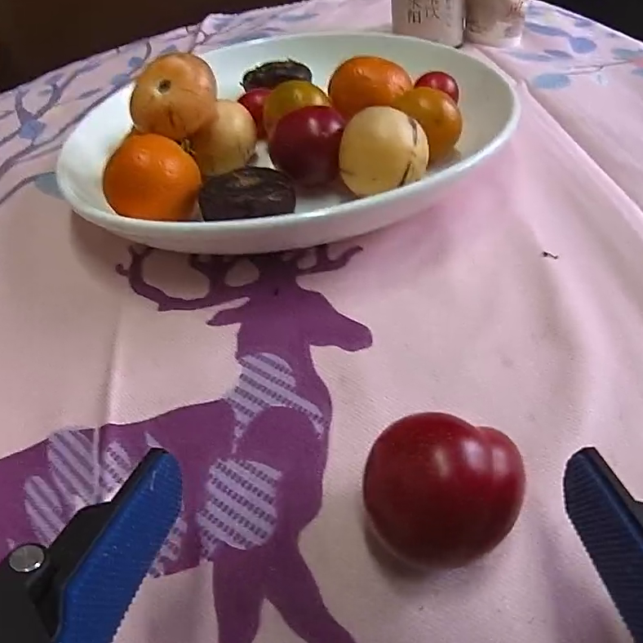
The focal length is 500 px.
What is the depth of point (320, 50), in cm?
33.8
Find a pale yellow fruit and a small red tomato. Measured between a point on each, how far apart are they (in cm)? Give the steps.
Pale yellow fruit: pixel (385, 144), depth: about 19.4 cm
Small red tomato: pixel (444, 482), depth: about 10.8 cm
Offset across the image: about 10.8 cm
Depth offset = 19.4 - 10.8 = 8.6 cm
Total distance = sqrt(offset across the image^2 + depth offset^2) = sqrt(10.8^2 + 8.6^2) = 13.8 cm
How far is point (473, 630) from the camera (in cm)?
11.2
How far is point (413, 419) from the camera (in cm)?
12.2
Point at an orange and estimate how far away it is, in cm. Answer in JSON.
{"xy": [149, 177], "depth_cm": 18.4}
